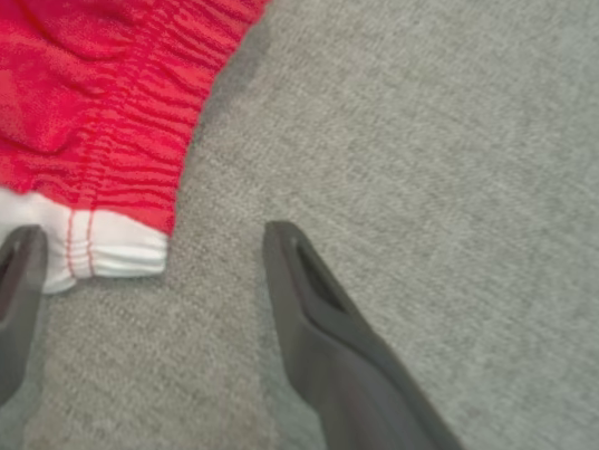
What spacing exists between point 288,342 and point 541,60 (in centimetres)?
9.9

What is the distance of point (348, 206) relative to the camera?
11.9 cm

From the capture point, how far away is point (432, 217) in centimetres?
12.4

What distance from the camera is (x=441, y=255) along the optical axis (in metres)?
0.121

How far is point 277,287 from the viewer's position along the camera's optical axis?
0.101 meters

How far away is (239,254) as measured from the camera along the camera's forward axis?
11.0 centimetres

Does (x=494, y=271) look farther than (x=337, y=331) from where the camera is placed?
Yes

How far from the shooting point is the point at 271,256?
0.104 m

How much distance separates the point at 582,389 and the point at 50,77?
11.7cm

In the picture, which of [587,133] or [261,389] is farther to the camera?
[587,133]

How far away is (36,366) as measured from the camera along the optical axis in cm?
9.4

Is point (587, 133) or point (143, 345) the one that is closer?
point (143, 345)

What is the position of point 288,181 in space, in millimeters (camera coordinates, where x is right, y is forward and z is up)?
(-2, 118, 9)

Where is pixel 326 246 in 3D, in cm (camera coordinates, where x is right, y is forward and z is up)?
(0.5, 11.5, -0.4)

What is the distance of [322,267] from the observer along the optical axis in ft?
0.319

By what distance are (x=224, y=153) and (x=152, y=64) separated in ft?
0.080

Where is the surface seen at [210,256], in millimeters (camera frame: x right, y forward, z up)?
(-17, 108, -6)

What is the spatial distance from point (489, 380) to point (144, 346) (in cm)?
6.4

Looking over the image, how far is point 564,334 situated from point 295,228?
0.183ft

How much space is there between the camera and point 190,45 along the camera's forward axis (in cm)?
10.9

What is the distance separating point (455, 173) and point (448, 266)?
0.021 metres
